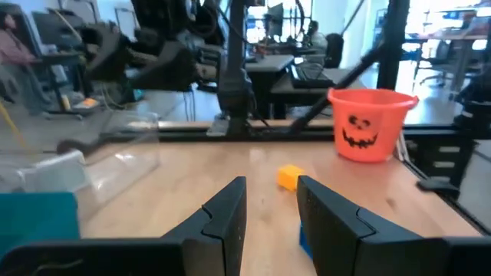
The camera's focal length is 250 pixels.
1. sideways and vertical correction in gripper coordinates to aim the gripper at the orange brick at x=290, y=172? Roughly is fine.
6 centimetres right; 15 centimetres down
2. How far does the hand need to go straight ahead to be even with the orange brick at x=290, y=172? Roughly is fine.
approximately 30 centimetres
